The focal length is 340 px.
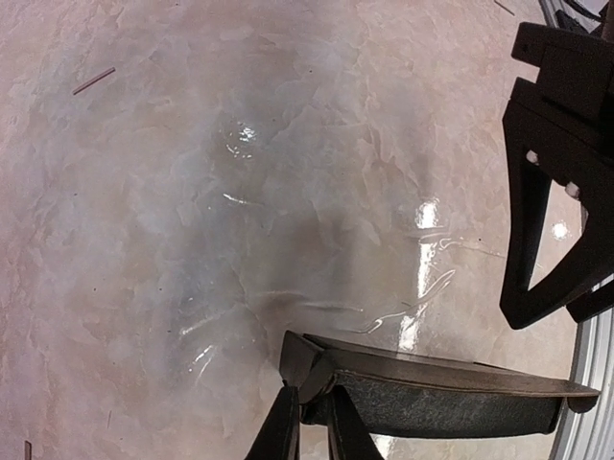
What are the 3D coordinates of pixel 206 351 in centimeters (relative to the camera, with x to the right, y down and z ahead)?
(-5.6, 6.7, 17.4)

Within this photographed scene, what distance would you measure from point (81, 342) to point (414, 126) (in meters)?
0.261

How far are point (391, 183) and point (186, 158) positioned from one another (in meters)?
0.130

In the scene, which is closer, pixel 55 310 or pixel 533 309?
pixel 533 309

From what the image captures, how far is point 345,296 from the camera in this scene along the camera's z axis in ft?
0.634

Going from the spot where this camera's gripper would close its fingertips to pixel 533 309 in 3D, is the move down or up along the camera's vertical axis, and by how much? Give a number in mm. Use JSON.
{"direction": "up", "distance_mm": 23}

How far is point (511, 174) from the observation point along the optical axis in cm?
10.0

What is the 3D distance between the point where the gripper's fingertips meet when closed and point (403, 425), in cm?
4.0

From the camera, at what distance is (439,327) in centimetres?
19.9

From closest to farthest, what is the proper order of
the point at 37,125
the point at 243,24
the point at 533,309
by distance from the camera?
the point at 533,309, the point at 37,125, the point at 243,24

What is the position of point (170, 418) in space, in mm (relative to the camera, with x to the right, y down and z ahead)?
(-78, 106, 161)

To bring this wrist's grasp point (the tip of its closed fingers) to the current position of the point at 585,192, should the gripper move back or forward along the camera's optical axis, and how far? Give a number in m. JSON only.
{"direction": "back", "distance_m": 0.027}

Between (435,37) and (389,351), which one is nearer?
(389,351)

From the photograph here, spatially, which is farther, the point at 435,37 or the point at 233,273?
the point at 435,37

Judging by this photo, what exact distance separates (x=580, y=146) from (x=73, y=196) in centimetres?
24.5

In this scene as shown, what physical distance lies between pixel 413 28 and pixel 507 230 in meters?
0.190

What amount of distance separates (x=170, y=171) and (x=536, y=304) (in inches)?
7.76

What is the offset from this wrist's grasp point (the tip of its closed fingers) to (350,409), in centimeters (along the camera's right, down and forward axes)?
(0.9, -0.6, -1.7)

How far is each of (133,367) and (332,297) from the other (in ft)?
0.402

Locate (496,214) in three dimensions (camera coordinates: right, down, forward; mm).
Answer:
(139, -12, 225)

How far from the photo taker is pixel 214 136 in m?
0.200

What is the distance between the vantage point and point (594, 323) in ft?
0.736

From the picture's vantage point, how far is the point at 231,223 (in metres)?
0.191

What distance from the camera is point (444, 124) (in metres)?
0.233

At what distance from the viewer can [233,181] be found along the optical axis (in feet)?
0.645

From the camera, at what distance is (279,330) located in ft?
0.600

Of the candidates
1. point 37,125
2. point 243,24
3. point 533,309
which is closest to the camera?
point 533,309
